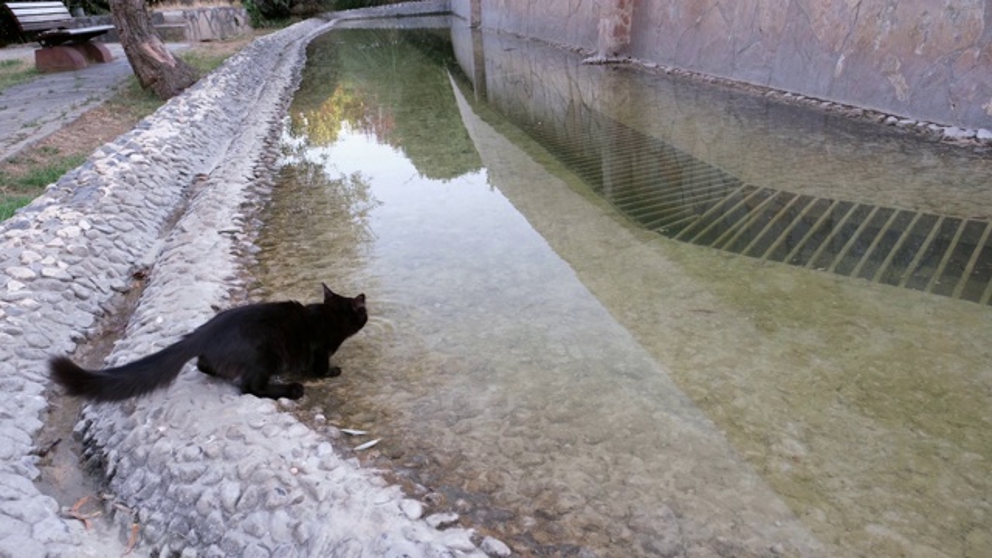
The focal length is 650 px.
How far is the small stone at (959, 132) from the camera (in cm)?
637.5
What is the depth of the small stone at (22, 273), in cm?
385.4
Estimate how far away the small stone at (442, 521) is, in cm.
227.9
